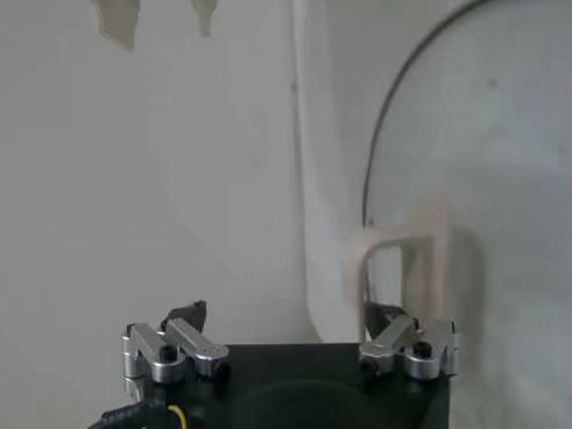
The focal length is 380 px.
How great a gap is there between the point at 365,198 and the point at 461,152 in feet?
0.44

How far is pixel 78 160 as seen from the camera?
536 millimetres

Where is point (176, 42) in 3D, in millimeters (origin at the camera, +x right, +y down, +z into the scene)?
(-154, -240, 526)

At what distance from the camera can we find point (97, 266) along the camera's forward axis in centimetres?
57.6

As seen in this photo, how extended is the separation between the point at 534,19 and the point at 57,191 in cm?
58.0

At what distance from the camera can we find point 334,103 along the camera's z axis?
0.41 metres

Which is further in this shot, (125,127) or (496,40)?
(125,127)

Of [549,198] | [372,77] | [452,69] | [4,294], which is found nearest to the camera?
[549,198]

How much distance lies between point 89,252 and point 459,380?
53.1 centimetres

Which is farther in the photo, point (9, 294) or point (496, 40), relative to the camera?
point (9, 294)

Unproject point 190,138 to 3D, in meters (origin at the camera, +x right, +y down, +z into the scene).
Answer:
(-0.142, -0.113, 0.560)

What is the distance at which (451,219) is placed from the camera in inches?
8.67

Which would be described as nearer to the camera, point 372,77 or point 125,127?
point 372,77

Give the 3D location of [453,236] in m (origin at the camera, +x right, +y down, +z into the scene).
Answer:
(0.093, 0.012, 0.219)

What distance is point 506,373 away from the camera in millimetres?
189

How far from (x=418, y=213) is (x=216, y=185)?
0.38 metres

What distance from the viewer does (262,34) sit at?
0.55 m

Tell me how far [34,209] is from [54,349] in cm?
23.3

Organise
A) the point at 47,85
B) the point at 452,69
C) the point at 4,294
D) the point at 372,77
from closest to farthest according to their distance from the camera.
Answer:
the point at 452,69 < the point at 372,77 < the point at 47,85 < the point at 4,294

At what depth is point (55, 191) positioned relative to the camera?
0.54 metres

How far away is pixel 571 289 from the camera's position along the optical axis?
151 mm

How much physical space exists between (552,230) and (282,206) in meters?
0.47

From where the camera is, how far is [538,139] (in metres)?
0.16
